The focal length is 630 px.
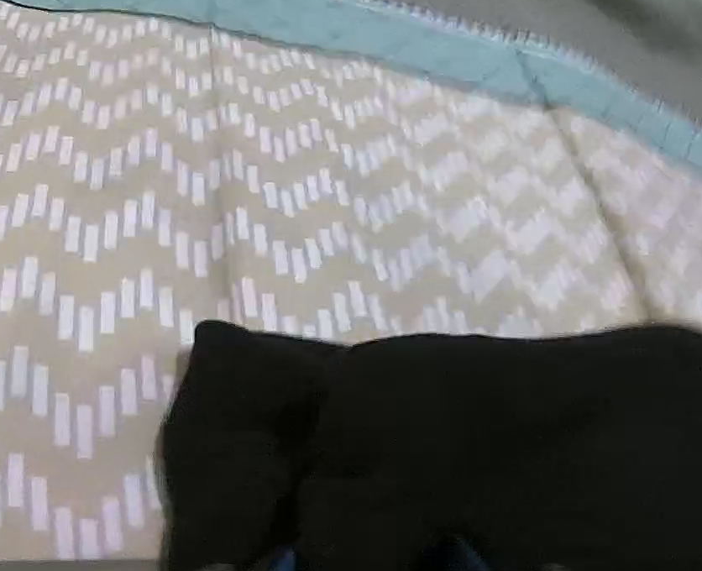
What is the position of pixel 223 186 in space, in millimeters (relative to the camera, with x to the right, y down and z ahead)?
(-49, -39, 240)

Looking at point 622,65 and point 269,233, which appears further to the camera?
point 622,65

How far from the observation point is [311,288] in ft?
0.739

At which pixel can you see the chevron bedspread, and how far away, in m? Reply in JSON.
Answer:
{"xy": [34, 241], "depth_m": 0.190}

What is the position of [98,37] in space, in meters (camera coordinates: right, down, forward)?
(-0.120, -0.123, 0.270)

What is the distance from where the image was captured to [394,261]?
0.824ft

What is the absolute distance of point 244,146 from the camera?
10.23 inches

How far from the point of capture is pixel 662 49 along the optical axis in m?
0.597

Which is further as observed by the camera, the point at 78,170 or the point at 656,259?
the point at 656,259

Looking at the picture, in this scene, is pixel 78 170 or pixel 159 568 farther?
pixel 78 170

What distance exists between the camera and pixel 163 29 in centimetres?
29.2

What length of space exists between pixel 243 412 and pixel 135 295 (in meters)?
0.064

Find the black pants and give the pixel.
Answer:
(538, 426)

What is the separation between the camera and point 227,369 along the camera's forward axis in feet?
0.550

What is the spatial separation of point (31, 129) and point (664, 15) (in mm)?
633

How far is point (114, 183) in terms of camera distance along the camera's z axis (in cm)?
21.8

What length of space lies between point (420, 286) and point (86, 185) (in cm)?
13.3

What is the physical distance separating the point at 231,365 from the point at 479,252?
146 mm

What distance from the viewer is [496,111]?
36.8cm
